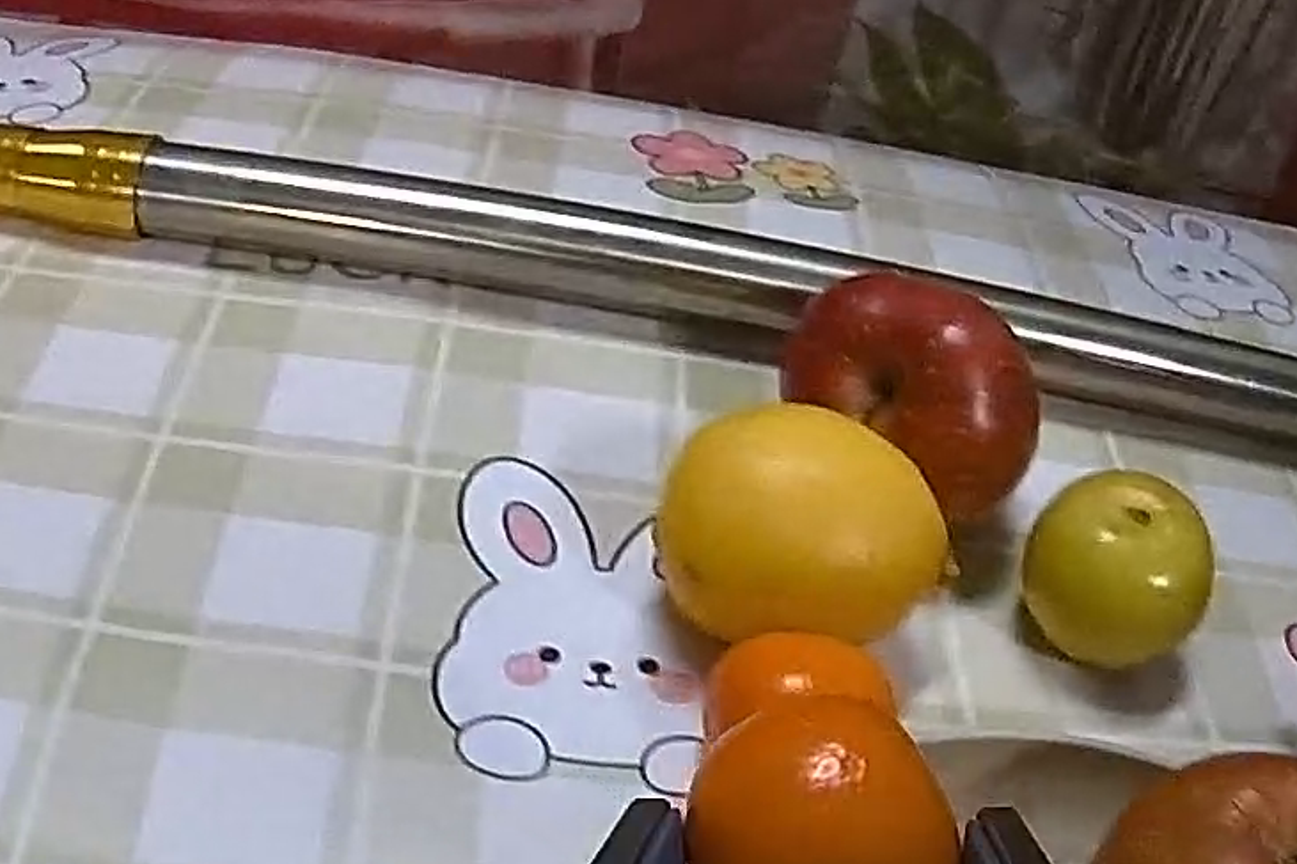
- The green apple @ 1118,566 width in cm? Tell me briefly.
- 4.7 cm wide.
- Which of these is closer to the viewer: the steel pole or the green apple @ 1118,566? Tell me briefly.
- The green apple, it seems.
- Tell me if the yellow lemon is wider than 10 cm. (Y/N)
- N
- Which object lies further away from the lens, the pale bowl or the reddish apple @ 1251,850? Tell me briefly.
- That's the pale bowl.
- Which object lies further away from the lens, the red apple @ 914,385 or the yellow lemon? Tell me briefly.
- The red apple is farther.
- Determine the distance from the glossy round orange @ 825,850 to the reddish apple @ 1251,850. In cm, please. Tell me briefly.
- The distance is about 10.7 cm.
